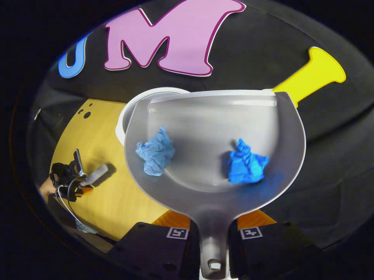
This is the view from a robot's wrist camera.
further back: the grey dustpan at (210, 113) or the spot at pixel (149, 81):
The spot at pixel (149, 81)
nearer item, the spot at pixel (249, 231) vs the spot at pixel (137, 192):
The spot at pixel (249, 231)
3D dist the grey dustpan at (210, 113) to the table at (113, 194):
49.3 cm
